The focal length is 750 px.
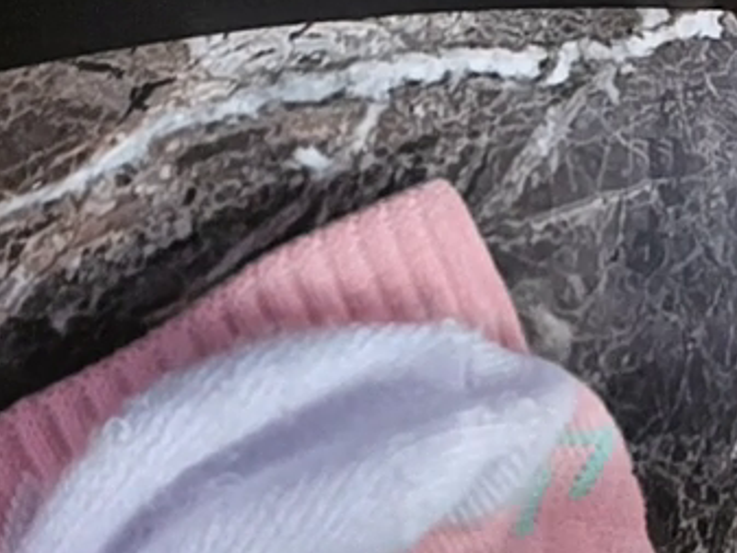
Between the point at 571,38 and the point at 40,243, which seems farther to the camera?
the point at 571,38

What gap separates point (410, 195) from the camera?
101 mm

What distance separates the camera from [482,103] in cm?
12.0

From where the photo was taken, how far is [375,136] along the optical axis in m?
0.11

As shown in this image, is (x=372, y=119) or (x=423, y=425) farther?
(x=372, y=119)

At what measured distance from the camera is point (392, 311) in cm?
9.8

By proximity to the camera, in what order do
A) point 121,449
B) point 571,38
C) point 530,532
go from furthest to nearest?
point 571,38 → point 530,532 → point 121,449

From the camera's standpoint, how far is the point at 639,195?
0.13m

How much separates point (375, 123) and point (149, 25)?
0.04 meters

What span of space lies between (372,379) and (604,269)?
58mm

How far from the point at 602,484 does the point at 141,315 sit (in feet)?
0.22

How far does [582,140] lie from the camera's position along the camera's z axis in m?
0.13

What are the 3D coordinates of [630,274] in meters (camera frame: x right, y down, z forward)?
(0.046, -0.001, 0.127)

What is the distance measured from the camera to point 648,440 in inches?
4.85

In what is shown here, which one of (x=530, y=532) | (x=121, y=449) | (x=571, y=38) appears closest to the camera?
(x=121, y=449)

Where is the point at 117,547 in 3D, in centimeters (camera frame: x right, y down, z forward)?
(-2.6, 2.8, 7.1)

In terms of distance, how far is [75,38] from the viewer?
0.09 m

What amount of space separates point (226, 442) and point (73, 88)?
5.3cm

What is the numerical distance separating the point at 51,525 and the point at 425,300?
0.178ft

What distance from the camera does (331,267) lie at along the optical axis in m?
0.10

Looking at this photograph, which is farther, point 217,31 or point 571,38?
point 571,38

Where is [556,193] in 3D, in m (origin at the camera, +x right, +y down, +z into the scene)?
(0.031, -0.014, 0.123)
